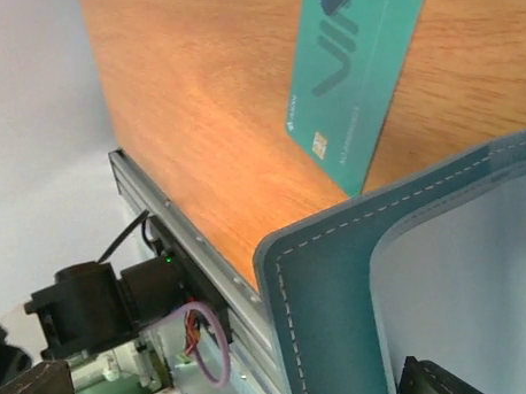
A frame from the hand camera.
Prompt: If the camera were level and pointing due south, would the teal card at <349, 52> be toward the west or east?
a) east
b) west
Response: b

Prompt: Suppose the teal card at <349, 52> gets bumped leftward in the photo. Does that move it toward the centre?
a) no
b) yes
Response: b

